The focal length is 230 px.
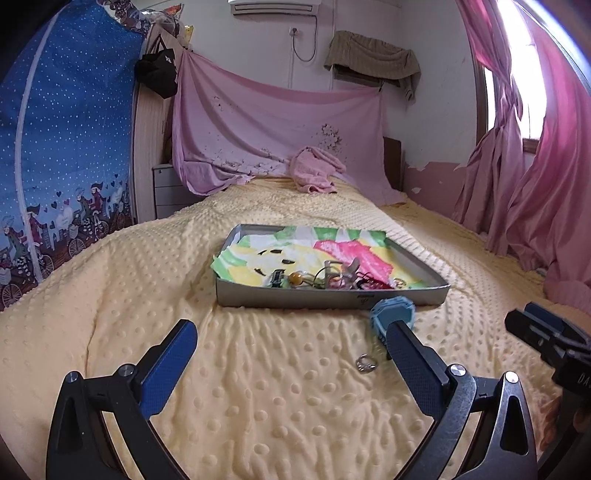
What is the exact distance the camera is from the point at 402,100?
1.489 metres

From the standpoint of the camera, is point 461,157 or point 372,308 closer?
point 372,308

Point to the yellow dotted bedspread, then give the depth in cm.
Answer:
[259,388], 17.0 cm

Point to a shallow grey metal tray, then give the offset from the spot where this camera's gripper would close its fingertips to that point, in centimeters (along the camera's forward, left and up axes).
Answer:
(296, 297), offset (12.8, -0.5, -1.2)

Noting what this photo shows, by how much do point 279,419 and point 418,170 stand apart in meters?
1.888

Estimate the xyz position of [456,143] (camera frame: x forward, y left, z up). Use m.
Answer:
(1.023, -1.041, 0.721)

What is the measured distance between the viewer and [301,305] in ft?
0.865

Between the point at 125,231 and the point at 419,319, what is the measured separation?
58.5 centimetres

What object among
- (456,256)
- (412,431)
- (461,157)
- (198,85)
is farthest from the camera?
(198,85)

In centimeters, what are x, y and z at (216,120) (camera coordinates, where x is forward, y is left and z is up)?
(135.2, 54.0, 97.9)

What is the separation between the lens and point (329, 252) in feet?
1.494

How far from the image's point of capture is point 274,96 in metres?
1.448

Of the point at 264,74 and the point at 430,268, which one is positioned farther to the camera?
the point at 264,74

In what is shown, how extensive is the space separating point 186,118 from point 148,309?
1566mm

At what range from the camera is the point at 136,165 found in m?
1.044

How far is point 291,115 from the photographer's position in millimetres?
1503

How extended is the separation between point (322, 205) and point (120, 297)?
2.742 ft

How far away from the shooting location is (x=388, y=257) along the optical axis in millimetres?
463

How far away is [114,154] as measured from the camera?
0.746 metres
